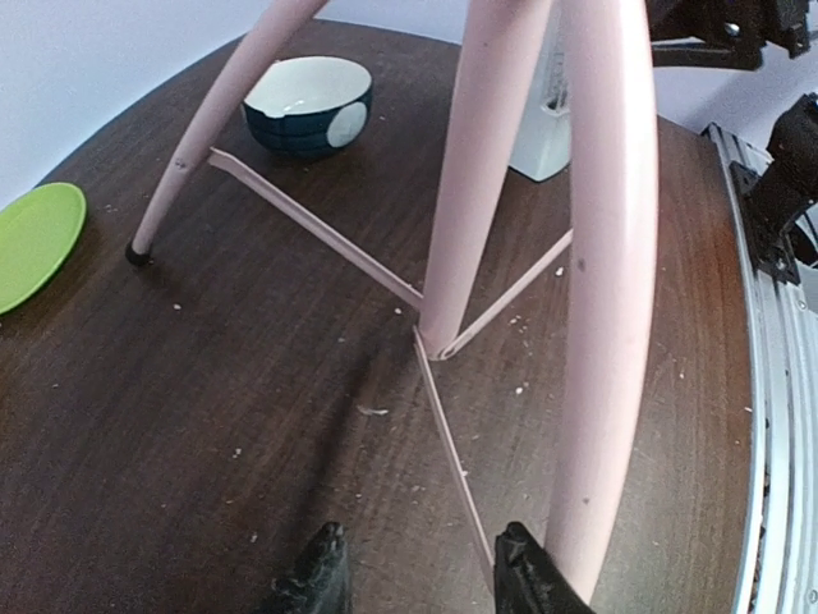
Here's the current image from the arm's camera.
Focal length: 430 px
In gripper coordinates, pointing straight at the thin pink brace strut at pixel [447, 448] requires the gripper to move down.
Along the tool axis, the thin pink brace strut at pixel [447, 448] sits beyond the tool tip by 0.12 m.
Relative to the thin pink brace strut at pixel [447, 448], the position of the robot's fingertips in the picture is lower.
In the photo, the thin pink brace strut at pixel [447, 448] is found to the right of the gripper.
